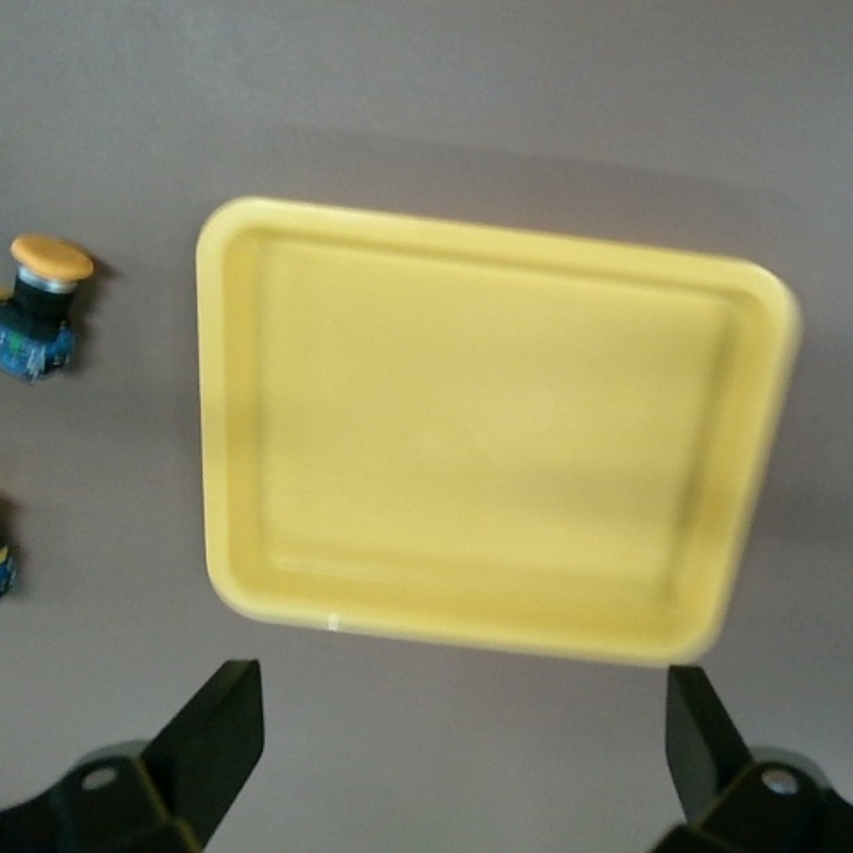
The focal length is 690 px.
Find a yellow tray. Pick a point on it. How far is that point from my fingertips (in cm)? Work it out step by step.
Where the fingertips would meet: pixel (472, 679), depth ~ 16.4 cm
Yellow tray: pixel (484, 436), depth ~ 43.2 cm
Forward = object depth - fingertip depth = 43.2 - 16.4 = 26.8 cm
Right of the fingertips ~ -1.0 cm
Down from the fingertips ~ -5.5 cm
Straight-line distance = sqrt(forward**2 + right**2 + down**2) = sqrt(26.8**2 + (-1.0)**2 + (-5.5)**2) = 27.4 cm
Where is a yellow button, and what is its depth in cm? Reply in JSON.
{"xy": [54, 258], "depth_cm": 37.8}
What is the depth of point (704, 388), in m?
0.420
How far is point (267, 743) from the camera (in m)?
0.517
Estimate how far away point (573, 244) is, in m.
0.375
